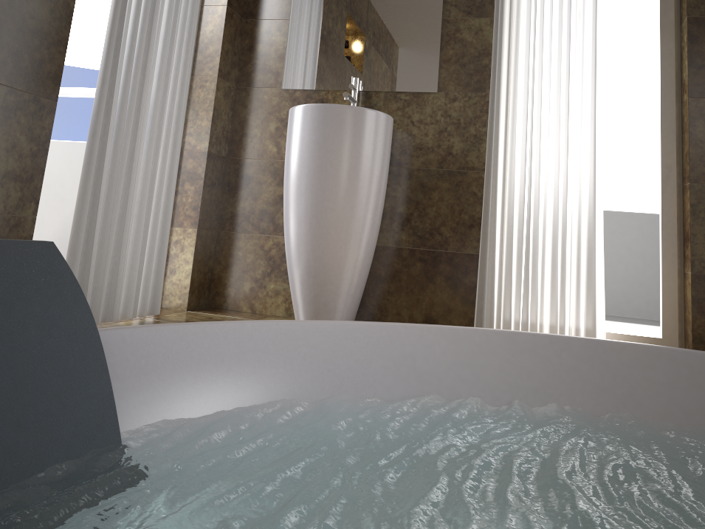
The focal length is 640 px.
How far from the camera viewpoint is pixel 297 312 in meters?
2.70

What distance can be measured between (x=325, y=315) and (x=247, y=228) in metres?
0.70

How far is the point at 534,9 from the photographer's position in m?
2.68

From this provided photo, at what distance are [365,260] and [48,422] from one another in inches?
74.8

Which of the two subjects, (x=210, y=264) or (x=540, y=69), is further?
(x=210, y=264)

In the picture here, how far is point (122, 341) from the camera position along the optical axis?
1015 mm

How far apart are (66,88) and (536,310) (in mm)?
2368

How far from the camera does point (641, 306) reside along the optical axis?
504 centimetres

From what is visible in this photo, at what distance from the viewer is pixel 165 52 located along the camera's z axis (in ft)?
7.80

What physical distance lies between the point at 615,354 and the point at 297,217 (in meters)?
1.47

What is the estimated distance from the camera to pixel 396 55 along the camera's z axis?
2876 mm

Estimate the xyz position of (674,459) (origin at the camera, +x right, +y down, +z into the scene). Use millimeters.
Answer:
(495, 290, 1072)

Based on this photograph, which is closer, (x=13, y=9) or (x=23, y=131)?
(x=13, y=9)

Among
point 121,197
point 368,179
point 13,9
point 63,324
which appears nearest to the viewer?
point 63,324

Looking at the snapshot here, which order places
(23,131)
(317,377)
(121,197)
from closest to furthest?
(317,377) → (23,131) → (121,197)

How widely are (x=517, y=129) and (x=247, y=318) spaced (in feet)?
4.68

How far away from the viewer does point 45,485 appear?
0.76 meters

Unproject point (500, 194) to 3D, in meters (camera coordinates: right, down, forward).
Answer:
(0.64, -0.30, 2.75)

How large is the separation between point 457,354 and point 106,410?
718 millimetres

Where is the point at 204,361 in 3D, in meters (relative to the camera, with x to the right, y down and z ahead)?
(-0.24, 0.15, 1.11)

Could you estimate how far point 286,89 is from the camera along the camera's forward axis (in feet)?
9.94

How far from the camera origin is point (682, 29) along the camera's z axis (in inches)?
104

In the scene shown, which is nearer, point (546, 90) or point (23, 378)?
point (23, 378)
